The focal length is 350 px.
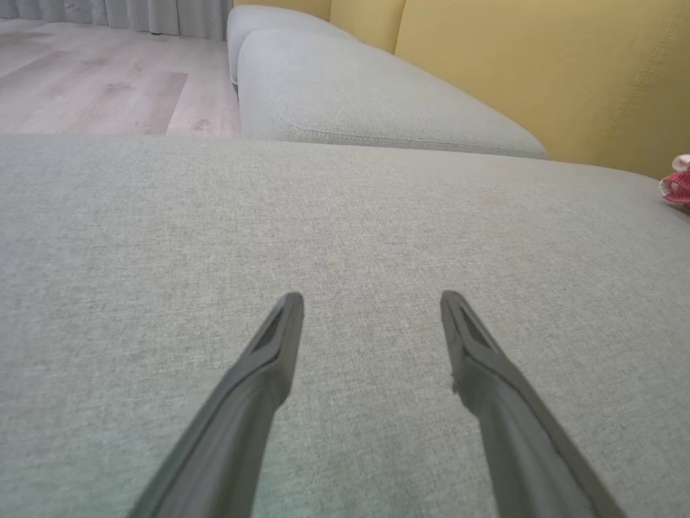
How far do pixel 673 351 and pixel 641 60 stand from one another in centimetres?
65.6

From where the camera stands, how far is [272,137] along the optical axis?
586mm

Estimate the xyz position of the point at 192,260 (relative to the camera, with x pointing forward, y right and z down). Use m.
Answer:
(0.177, -0.074, 0.001)

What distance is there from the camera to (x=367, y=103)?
1.990 feet

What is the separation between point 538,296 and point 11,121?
1.650 m

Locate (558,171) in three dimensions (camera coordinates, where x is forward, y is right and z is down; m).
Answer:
(0.403, 0.253, -0.104)

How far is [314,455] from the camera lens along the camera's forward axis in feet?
0.374

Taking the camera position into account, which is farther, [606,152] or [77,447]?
[606,152]

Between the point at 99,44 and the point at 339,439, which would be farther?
the point at 99,44

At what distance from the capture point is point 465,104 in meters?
0.726

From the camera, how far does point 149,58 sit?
7.141 ft

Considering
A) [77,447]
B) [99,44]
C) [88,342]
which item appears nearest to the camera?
[77,447]

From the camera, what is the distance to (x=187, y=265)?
17.4 cm

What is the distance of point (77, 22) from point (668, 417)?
13.067 feet

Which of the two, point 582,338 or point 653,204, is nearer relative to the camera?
point 582,338

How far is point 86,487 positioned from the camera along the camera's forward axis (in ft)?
0.326

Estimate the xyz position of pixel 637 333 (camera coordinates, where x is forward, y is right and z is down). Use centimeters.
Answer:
(18.1, 16.3, 4.1)

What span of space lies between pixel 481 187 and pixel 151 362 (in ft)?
0.915

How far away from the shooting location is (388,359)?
0.479 feet

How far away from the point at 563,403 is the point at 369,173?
0.217 meters

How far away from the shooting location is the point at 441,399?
0.444 ft

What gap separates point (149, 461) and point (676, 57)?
86.8cm

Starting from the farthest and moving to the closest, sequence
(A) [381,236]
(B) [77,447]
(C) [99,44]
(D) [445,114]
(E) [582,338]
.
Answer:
(C) [99,44]
(D) [445,114]
(A) [381,236]
(E) [582,338]
(B) [77,447]
